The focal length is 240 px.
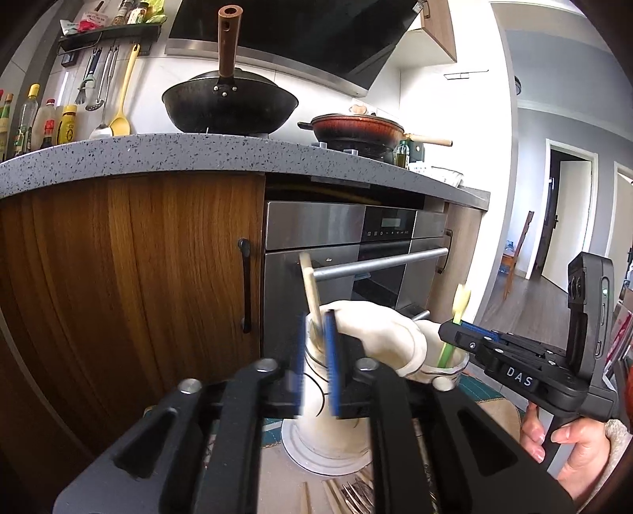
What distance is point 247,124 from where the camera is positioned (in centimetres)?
47.7

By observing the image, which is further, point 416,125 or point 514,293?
point 514,293

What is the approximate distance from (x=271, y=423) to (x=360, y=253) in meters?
0.35

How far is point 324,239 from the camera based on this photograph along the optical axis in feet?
1.35

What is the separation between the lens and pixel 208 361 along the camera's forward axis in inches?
13.76

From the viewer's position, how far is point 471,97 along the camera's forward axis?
0.79 meters

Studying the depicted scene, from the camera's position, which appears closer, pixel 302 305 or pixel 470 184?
pixel 302 305

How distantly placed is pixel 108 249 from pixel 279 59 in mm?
869

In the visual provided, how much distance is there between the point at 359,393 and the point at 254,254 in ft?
0.98

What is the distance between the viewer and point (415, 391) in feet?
0.21

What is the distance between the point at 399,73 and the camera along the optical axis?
107.5 centimetres

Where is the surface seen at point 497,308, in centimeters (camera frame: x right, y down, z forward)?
(157.7, 42.1, 161.5)

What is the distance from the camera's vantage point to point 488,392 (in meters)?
0.25

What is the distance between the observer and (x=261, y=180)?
0.31 meters

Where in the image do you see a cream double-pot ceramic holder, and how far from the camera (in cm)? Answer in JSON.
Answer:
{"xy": [380, 328], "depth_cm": 16.2}

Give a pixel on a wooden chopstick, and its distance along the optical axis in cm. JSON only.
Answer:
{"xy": [311, 293], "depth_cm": 13.6}

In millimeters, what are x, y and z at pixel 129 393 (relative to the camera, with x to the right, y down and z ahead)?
(-308, 225, 272)

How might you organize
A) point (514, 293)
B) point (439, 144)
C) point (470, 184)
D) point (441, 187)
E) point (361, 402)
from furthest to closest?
1. point (514, 293)
2. point (470, 184)
3. point (439, 144)
4. point (441, 187)
5. point (361, 402)

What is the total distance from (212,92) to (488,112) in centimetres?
112.6
